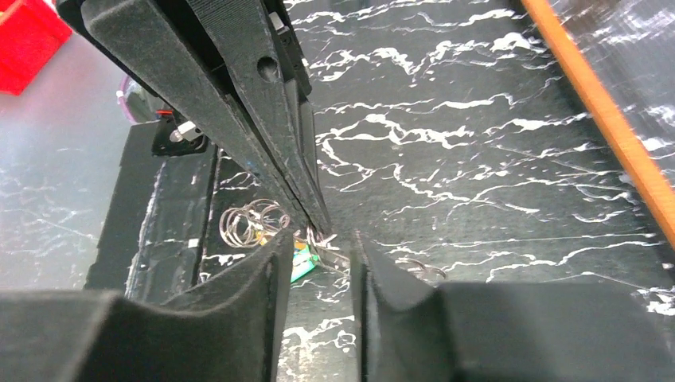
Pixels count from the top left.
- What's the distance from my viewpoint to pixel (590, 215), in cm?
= 30.9
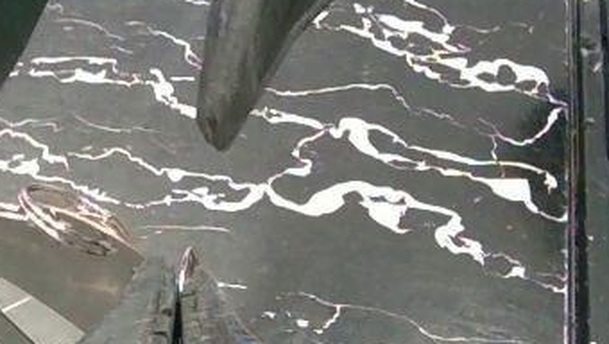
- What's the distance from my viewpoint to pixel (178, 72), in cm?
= 40.2
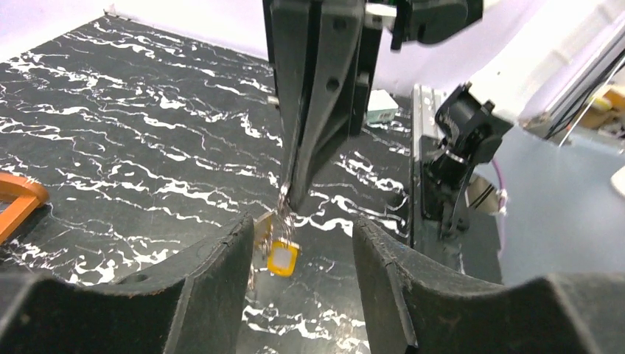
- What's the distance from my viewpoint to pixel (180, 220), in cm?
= 38.3
